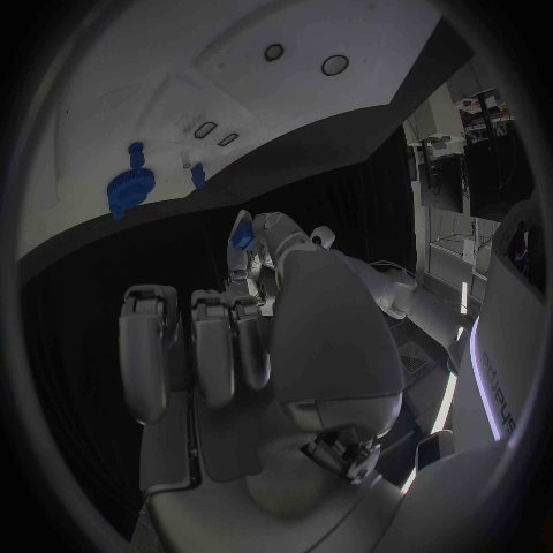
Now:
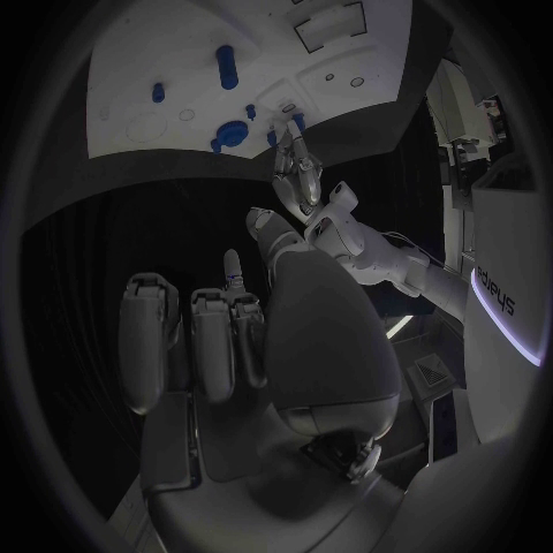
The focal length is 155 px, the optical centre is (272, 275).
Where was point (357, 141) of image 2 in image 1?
[324, 156]
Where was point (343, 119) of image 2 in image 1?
[306, 132]
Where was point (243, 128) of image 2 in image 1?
[144, 178]
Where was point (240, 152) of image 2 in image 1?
[163, 196]
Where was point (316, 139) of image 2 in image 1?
[269, 161]
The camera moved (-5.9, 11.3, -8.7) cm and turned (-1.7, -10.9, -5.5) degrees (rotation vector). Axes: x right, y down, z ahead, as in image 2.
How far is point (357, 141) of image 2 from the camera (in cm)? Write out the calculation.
In image 1: (324, 156)
Lens distortion: too large to triangulate
Depth by eye ≈ 39.1 cm
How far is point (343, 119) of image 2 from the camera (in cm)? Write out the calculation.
In image 1: (306, 132)
Lens distortion: too large to triangulate
Depth by eye ≈ 26.7 cm
